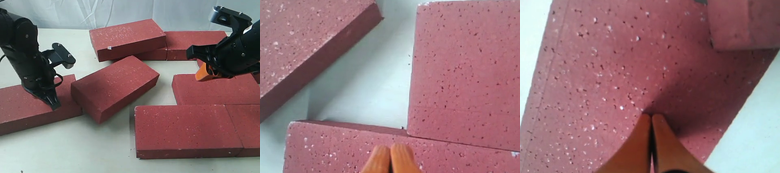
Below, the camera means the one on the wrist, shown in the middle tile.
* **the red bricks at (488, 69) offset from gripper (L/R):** 7.8 centimeters right
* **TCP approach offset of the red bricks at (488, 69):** 10.0 centimeters
